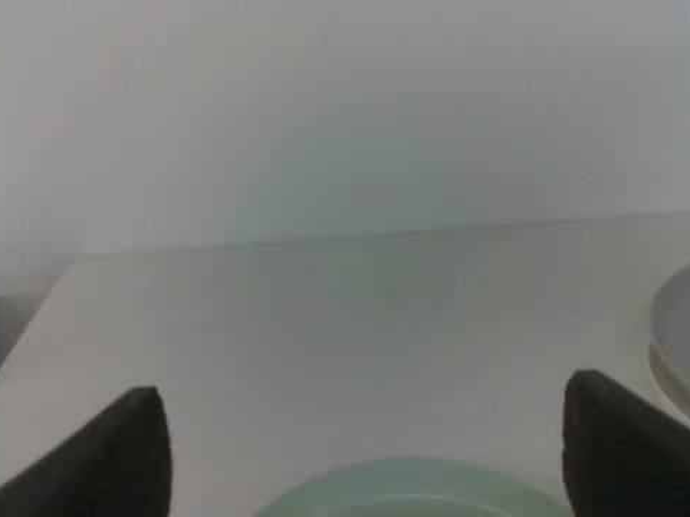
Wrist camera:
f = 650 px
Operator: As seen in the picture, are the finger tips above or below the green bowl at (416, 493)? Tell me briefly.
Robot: The finger tips appear above the green bowl at (416, 493) in the picture.
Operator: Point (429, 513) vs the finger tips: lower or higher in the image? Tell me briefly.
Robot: Point (429, 513) is lower in the image.
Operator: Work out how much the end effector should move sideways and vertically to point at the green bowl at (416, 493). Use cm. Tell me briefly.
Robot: 3.1 centimetres to the right and 16.6 centimetres down, roughly.
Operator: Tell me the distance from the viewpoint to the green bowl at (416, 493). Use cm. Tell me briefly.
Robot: Maybe 34.4 centimetres.
